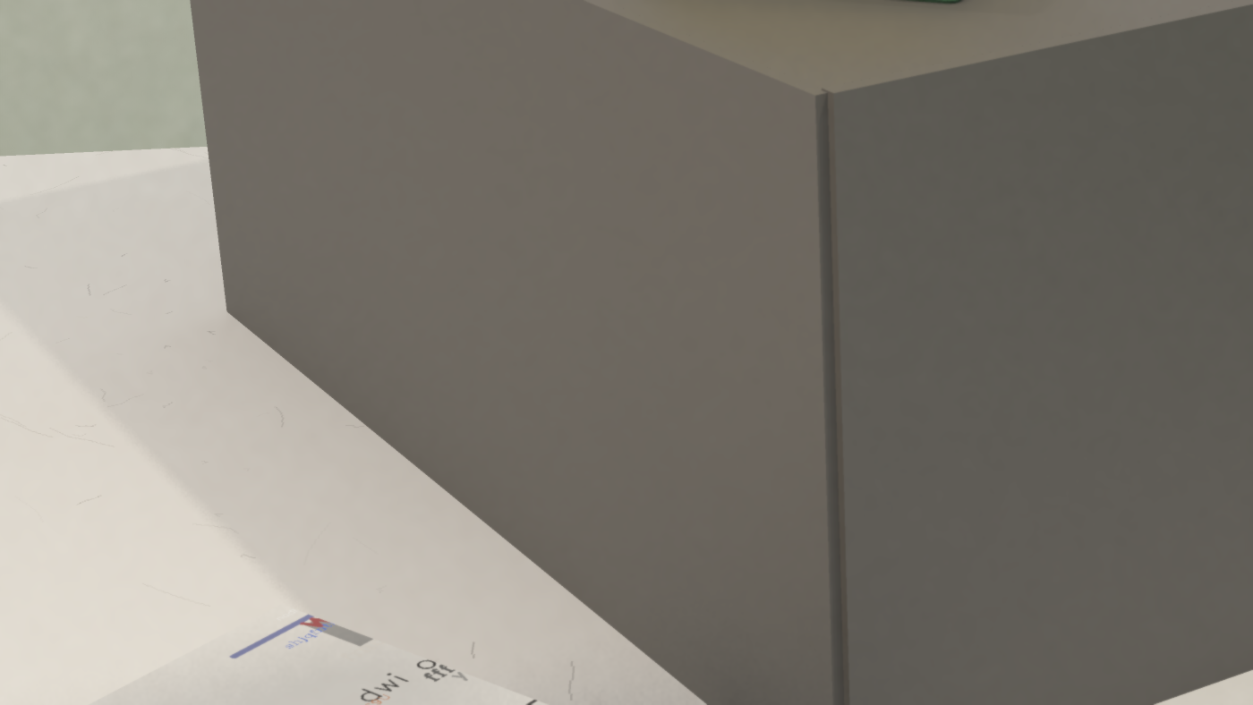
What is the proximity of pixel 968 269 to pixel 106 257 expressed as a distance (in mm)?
577

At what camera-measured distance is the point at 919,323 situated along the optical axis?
25.79 inches

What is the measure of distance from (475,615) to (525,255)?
11.3cm

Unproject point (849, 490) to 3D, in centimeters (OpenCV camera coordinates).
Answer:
(5.6, 3.5, 66.1)

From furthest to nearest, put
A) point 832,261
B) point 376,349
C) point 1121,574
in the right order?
point 376,349 > point 1121,574 > point 832,261

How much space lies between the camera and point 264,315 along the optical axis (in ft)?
3.38

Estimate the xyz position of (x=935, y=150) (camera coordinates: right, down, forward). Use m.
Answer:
(0.075, -0.049, 0.641)

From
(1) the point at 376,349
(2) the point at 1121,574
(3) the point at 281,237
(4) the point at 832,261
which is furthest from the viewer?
(3) the point at 281,237

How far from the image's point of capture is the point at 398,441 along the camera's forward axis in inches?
36.49

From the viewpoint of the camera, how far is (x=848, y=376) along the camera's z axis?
2.130 feet

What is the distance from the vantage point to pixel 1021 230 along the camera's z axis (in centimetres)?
66.2

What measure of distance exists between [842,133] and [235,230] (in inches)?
18.08

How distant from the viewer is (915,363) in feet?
2.16

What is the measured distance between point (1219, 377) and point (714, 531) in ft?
0.47

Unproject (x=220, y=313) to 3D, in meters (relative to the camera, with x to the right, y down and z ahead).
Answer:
(-0.165, -0.016, 1.070)

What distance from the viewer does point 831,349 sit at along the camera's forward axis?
2.125 ft

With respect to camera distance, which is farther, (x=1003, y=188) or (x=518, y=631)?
(x=518, y=631)

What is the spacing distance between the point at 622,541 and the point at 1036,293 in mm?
166

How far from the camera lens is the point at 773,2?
707 millimetres

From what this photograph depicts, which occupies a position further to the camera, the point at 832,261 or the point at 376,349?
the point at 376,349

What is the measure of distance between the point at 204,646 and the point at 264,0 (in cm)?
33.6

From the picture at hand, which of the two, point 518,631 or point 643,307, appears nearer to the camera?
point 643,307

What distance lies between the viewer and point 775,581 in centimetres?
69.6
